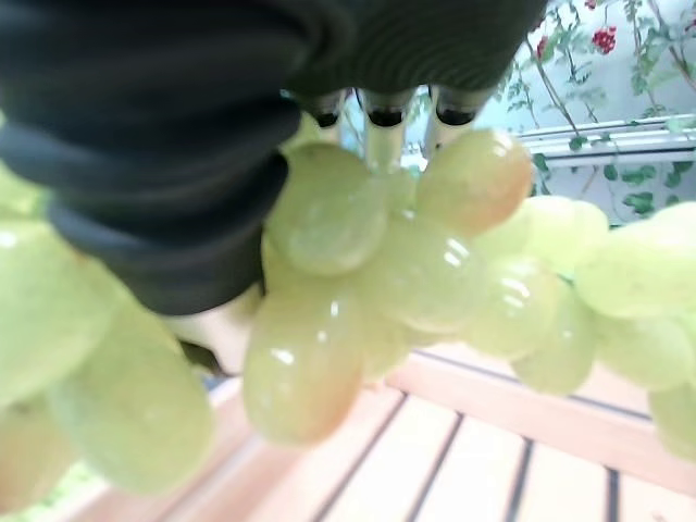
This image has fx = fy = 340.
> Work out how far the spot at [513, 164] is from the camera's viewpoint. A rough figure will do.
Estimated at 86 millimeters.
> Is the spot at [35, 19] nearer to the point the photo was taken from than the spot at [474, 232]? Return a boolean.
true
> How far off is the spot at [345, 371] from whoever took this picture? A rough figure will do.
73 millimeters.
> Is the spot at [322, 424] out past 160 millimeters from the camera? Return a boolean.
false
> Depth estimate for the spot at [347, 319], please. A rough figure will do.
Roughly 75 millimeters from the viewpoint.
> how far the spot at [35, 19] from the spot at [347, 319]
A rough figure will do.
That's roughly 64 millimeters.
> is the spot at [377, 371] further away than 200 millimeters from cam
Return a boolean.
false
